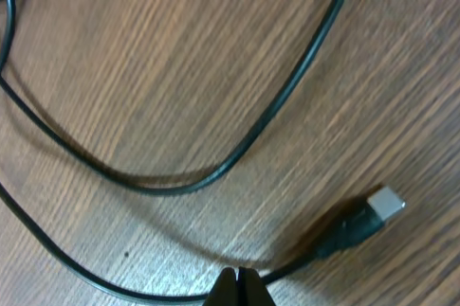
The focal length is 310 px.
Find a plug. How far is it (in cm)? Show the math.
Position in the image: (360, 219)
Endpoints: (319, 258), (393, 190)
Span in pixels = √((393 - 319)² + (258 - 190)²) = 100 px
Real span ≈ 3.1 cm
Depth = focal length · real span / span in pixels = 310 · 3.1 / 100 = 9.6 cm
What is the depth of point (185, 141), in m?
0.121
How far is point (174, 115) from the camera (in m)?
0.122
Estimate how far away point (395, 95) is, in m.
0.089
